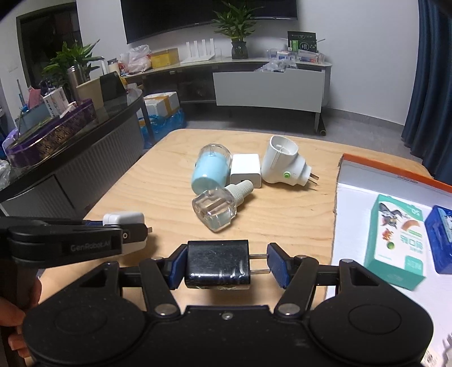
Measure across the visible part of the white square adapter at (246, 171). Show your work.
Physical span ≈ 3.9 cm
Endpoints: (230, 171), (260, 171)
Apparent span = 260 - 230 = 30 px
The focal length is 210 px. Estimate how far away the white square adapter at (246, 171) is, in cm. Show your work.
Depth = focal length × physical span / apparent span = 210 × 3.9 / 30 = 27.3 cm
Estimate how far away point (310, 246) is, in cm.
20.8
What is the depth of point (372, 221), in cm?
20.5
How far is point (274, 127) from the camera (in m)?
1.268
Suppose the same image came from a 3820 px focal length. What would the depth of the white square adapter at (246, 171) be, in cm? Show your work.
Depth = focal length × physical span / apparent span = 3820 × 3.9 / 30 = 496.6 cm
